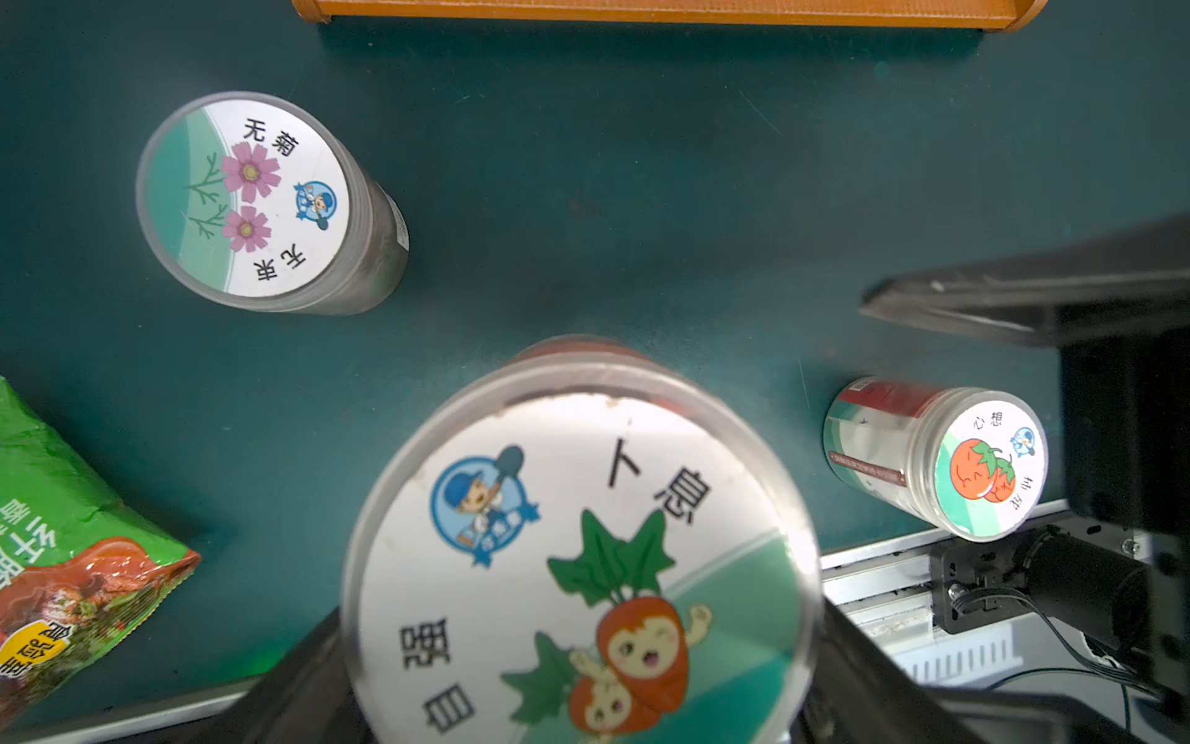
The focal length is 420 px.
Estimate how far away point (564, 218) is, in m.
0.278
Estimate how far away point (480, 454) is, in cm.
6.1
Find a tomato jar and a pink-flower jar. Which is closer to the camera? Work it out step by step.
Tomato jar: at (944, 451), depth ≈ 23.5 cm
Pink-flower jar: at (270, 223), depth ≈ 17.2 cm
Compare the depths: 17.2 < 23.5
Answer: pink-flower jar
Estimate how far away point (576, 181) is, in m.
0.278
